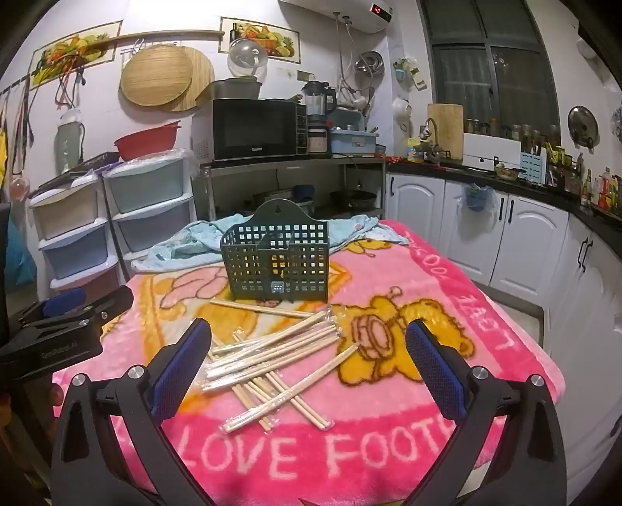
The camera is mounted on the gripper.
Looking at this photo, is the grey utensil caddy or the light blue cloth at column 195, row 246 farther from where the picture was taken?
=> The light blue cloth.
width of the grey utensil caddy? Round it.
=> About 7 inches.
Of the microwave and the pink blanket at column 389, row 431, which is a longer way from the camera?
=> The microwave.
